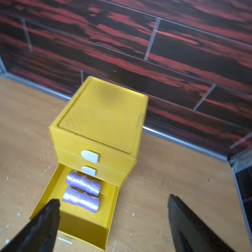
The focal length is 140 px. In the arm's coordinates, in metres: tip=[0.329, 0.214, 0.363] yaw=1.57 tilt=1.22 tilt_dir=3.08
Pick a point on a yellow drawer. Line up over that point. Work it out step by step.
Yellow drawer: pixel (101, 117)
Going straight down, the gripper lands at: (87, 248)
Gap right in the picture ≈ -0.003 m
Gap up in the picture ≈ 0.205 m
Picture right, in the arm's axes = (cos(yaw), sin(yaw)) = (cos(1.57), sin(1.57)) = (0.001, 1.000)
Picture up, in the arm's axes = (-sin(yaw), cos(yaw)) = (-1.000, 0.001)
Move = gap right × picture right + gap up × picture up = -0.003 × (0.001, 1.000) + 0.205 × (-1.000, 0.001) = (-0.205, -0.003) m
Goal = tip + move = (0.329, 0.214) + (-0.205, -0.003) = (0.124, 0.211) m
Distance to move = √((-0.205)² + (-0.003)²) = 0.205 m
Lined up to begin with (within 0.02 m)? 0.205 ≥ 0.02, so no
